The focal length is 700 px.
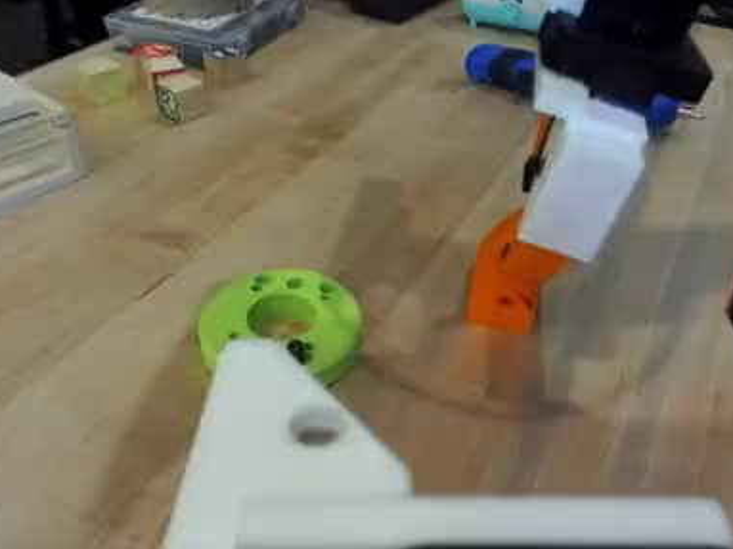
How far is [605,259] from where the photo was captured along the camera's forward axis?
46.8cm

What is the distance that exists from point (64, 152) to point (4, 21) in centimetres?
300.6

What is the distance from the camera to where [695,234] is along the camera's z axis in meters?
0.49

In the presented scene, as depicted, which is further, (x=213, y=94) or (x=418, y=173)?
(x=213, y=94)

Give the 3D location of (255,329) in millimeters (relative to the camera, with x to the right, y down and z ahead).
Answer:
(-62, 31, 395)

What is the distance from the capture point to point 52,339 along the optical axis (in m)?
0.40

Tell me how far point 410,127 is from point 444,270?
0.20 m

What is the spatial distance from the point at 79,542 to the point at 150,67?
1.422ft

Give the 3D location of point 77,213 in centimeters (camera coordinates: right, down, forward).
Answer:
(-19.9, -4.3, 49.5)

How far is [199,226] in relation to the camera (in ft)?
1.59

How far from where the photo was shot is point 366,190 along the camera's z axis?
1.729 ft

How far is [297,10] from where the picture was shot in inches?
31.01

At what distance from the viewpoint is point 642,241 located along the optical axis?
485 mm

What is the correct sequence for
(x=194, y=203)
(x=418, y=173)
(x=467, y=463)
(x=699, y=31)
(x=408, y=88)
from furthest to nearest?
(x=699, y=31) → (x=408, y=88) → (x=418, y=173) → (x=194, y=203) → (x=467, y=463)

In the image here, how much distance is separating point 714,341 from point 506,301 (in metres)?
0.13

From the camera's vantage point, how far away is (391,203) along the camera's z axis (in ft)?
1.69

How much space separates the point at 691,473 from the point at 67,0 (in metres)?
2.83

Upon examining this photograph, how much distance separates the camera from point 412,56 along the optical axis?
73.6 cm

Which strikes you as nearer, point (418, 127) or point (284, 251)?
point (284, 251)

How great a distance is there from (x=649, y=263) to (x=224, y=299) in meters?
0.28

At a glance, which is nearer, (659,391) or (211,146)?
(659,391)

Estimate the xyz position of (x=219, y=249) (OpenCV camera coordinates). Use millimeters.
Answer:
(-96, -17, 465)

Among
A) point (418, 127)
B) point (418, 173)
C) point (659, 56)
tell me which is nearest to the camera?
point (659, 56)
